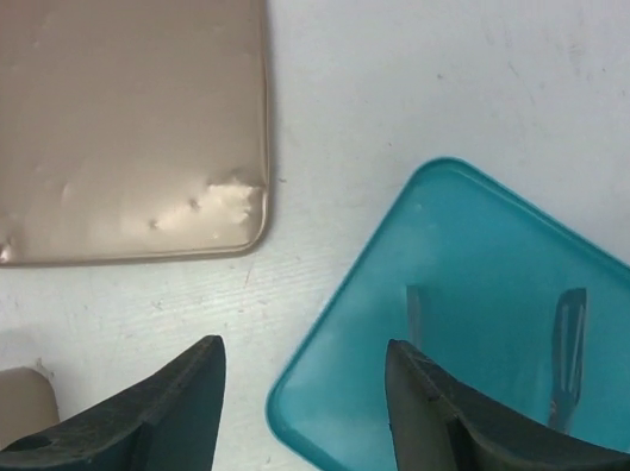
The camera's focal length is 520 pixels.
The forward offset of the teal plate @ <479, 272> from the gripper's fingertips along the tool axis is 11 cm.
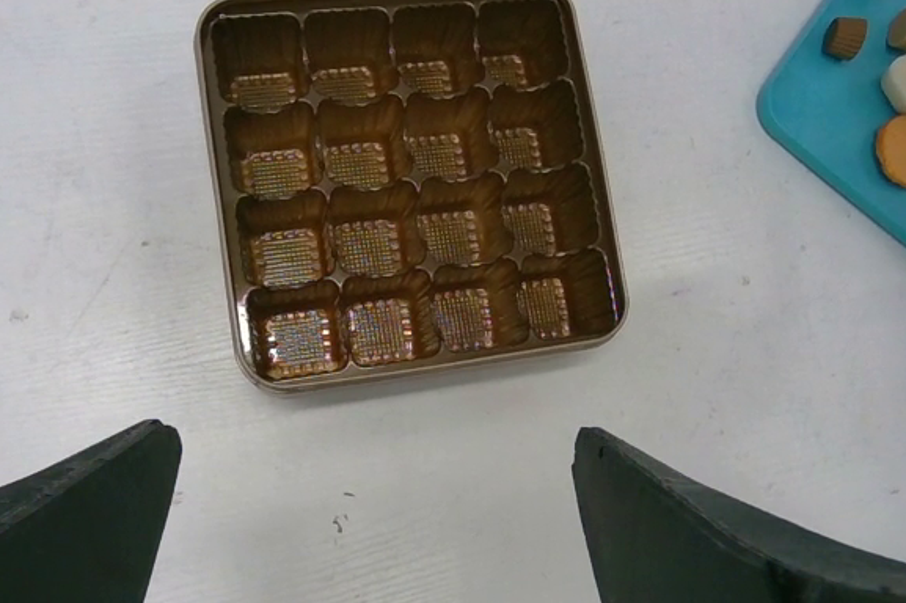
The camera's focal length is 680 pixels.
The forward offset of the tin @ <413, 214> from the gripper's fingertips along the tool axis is 20 cm.
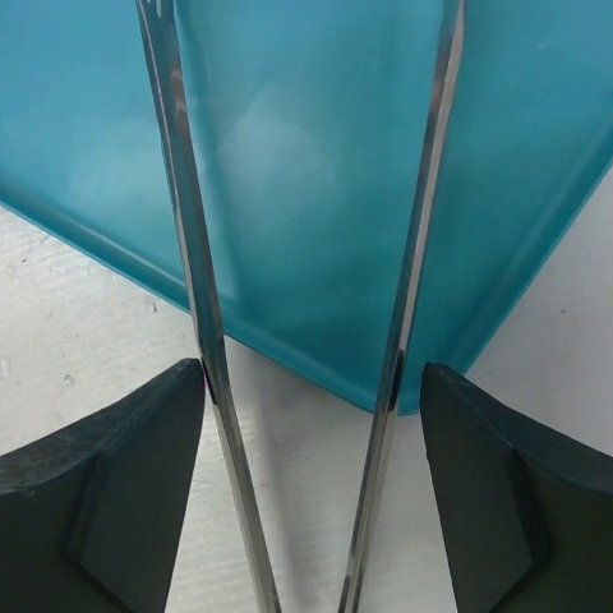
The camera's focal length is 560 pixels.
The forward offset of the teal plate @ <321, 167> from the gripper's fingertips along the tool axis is 5 cm.
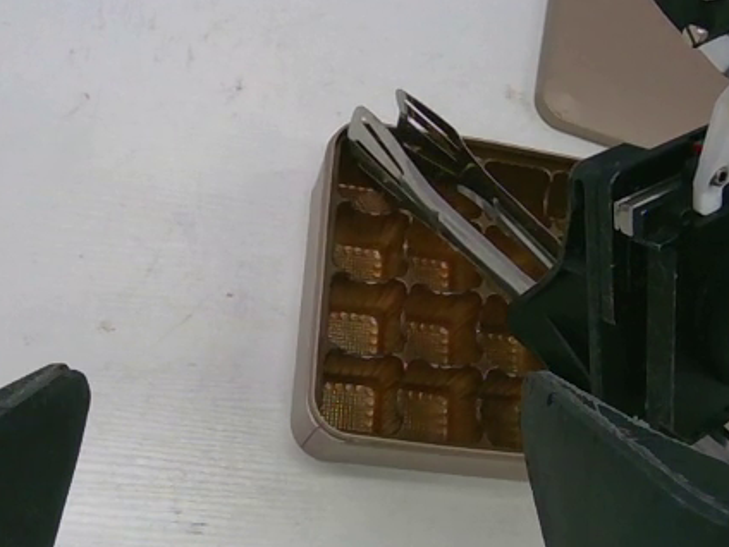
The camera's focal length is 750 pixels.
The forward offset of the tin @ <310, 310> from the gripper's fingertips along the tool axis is 16 cm.
